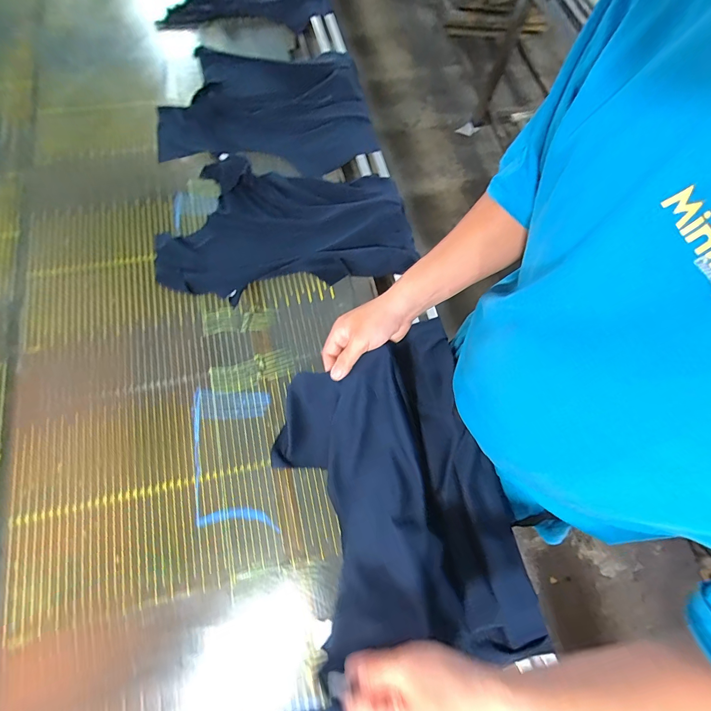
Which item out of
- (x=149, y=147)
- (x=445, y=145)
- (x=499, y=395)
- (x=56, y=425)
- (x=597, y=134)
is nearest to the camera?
(x=597, y=134)

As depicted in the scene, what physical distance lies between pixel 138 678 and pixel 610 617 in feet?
4.78

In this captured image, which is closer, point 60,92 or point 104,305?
point 104,305

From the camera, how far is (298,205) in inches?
26.52

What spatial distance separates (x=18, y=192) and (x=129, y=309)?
33.6 cm

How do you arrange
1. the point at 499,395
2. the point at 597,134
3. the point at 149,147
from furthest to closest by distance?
the point at 149,147 > the point at 499,395 > the point at 597,134

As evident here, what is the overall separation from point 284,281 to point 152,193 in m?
0.36

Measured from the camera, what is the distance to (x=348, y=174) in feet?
2.38

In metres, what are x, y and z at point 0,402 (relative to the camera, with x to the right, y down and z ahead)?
(-0.535, 0.071, 0.539)

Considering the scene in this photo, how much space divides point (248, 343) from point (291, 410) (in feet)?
0.47

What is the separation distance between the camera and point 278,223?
65.9 cm

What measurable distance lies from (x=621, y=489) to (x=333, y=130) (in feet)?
2.48

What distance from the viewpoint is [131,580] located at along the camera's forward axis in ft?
1.55

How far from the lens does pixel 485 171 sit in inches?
69.49

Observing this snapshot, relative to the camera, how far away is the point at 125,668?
17.50 inches

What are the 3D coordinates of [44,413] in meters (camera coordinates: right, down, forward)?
(-0.466, 0.087, 0.536)

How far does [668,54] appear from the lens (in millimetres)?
196

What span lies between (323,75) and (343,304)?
506mm

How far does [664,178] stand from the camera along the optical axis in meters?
0.19

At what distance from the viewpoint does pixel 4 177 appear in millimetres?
655

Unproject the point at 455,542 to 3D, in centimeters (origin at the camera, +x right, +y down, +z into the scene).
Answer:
(14.0, 26.1, 50.0)

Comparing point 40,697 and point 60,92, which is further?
point 60,92

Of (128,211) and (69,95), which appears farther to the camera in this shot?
(69,95)
